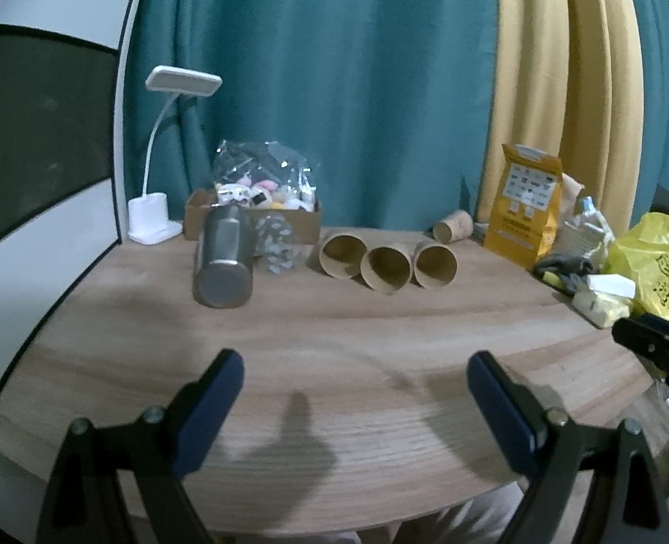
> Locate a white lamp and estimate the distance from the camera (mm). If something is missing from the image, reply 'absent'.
(148,215), 491 mm
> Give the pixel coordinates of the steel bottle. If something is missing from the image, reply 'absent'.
(224,263)
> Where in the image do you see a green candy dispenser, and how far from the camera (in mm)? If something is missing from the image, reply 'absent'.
absent
